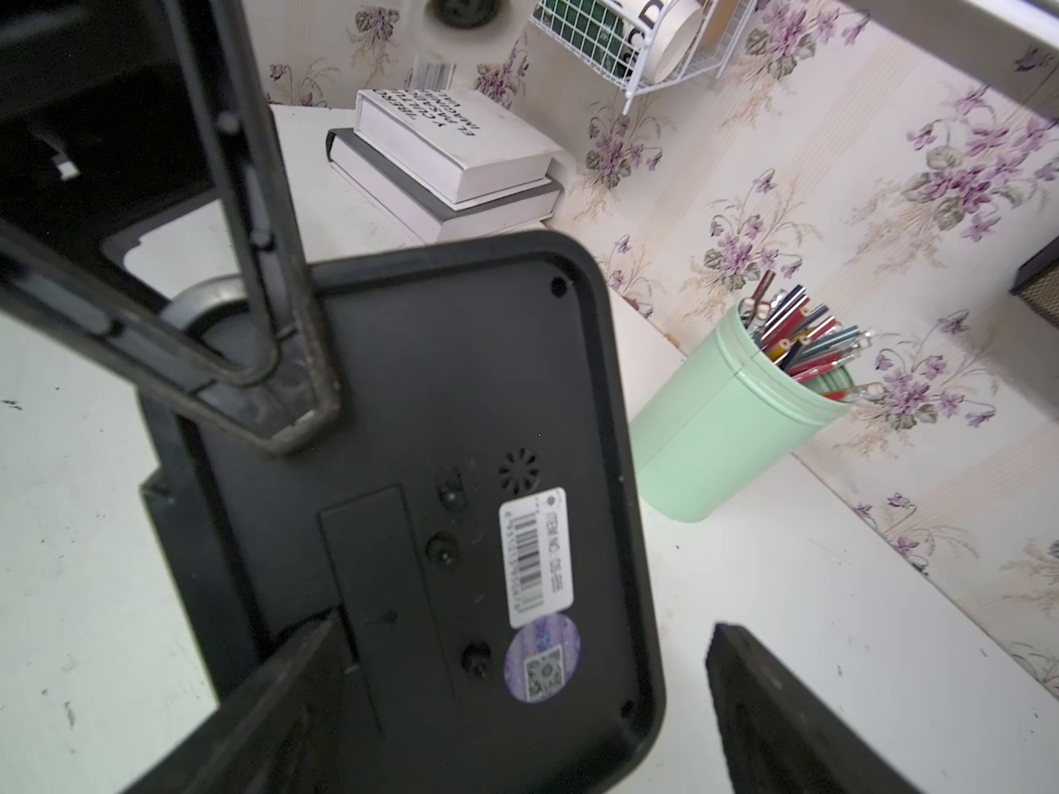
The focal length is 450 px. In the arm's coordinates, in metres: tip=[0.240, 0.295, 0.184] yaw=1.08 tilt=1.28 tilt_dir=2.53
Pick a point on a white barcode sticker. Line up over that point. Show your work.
White barcode sticker: pixel (537, 588)
Going straight down, the gripper lands at: (505, 662)
Offset right in the image ~ 0.004 m
Offset up in the image ~ 0.014 m
Image right, in the arm's axes = (cos(yaw), sin(yaw)) = (cos(1.08), sin(1.08)) = (0.471, 0.882)
Image up, in the arm's axes = (-sin(yaw), cos(yaw)) = (-0.882, 0.471)
Move = offset right * image right + offset up * image up = 0.004 * (0.471, 0.882) + 0.014 * (-0.882, 0.471) = (-0.010, 0.010) m
Target = tip + move = (0.240, 0.295) + (-0.010, 0.010) = (0.230, 0.305) m
Distance to move = sqrt((-0.010)**2 + 0.010**2) = 0.014 m
Lined up before the move (within 0.02 m)? 0.014 < 0.02, so yes
